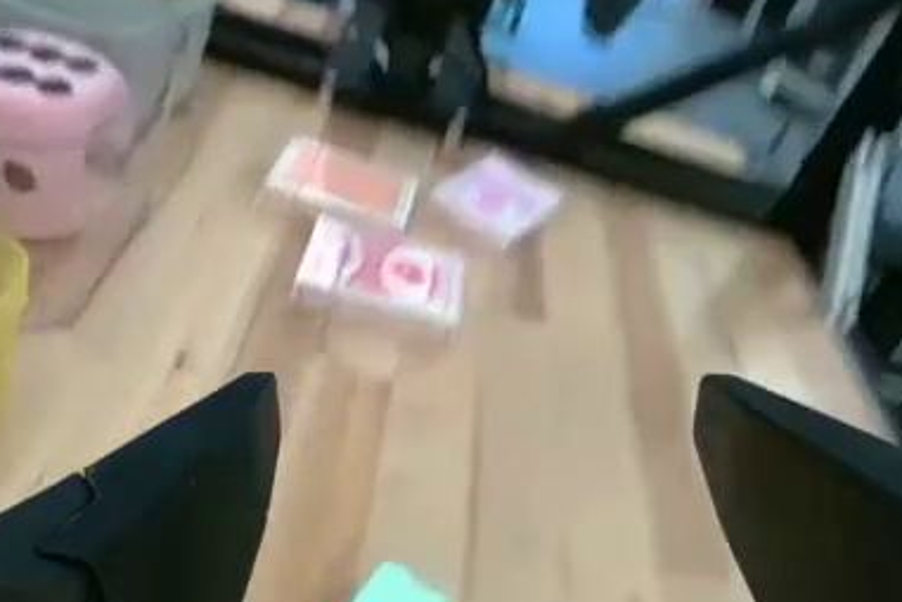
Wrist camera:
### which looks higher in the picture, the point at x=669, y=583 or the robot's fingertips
The robot's fingertips.

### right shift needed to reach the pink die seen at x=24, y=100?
No.

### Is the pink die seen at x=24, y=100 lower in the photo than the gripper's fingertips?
No.

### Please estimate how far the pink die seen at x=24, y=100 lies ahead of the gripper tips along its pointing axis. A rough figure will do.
26 cm.

